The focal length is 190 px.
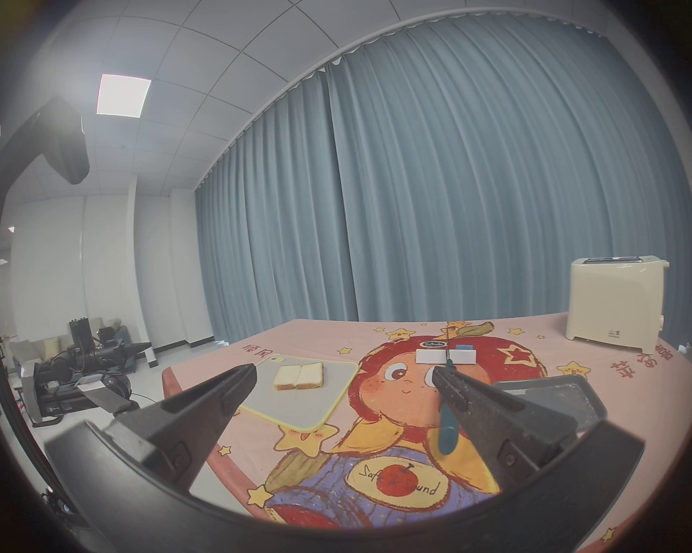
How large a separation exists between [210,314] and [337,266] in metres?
2.906

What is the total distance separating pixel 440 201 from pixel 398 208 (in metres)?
0.253

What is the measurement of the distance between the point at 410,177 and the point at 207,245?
304.3cm

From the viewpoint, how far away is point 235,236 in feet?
6.611

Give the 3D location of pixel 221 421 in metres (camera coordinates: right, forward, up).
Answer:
(-0.054, 0.059, -0.063)

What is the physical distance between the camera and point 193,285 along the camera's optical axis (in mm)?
2779

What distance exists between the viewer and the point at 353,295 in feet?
4.158

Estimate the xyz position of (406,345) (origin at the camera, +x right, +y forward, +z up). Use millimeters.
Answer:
(150, 434, -171)

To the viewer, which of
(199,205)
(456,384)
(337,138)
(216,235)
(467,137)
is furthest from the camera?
(199,205)

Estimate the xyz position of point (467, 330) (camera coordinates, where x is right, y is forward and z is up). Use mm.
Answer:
(321, 434, -144)

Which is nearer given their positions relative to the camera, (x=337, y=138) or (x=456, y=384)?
(x=456, y=384)

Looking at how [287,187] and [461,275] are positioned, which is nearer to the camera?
[461,275]

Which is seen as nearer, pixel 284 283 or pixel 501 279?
pixel 501 279

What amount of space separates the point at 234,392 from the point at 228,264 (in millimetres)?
2583

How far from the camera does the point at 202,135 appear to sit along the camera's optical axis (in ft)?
5.390

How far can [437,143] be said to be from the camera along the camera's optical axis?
0.857m

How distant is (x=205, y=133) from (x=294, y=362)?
9.370 feet

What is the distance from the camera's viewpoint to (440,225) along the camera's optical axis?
94.5 centimetres

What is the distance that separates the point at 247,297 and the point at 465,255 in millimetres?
2123

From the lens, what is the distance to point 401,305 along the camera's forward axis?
1117 mm

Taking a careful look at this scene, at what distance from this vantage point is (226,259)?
2221 mm

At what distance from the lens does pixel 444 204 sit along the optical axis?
0.908m

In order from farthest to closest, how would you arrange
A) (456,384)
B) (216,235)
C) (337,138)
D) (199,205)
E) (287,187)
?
(199,205)
(216,235)
(287,187)
(337,138)
(456,384)
